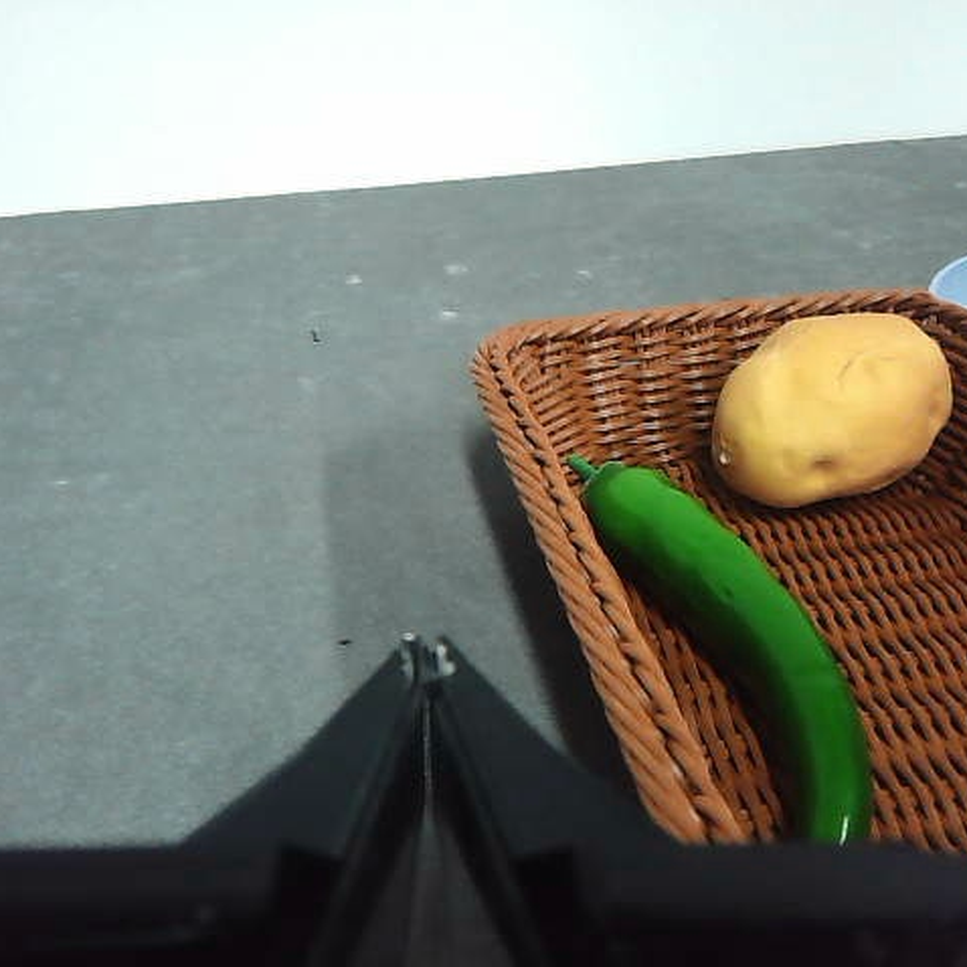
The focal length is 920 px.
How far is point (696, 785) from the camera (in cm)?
18.6
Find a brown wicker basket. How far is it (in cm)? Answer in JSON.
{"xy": [925, 577], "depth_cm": 30.2}
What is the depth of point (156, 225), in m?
0.687
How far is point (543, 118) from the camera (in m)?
0.750
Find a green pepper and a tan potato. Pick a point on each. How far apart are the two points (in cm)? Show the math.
Green pepper: at (686, 561), depth ≈ 27.3 cm
Tan potato: at (836, 405), depth ≈ 29.9 cm
Gap in the image plane ≈ 7.4 cm
Depth gap = 29.9 - 27.3 = 2.6 cm
Distance = sqrt(gap in the image plane^2 + depth gap^2) = sqrt(7.4^2 + 2.6^2) = 7.8 cm
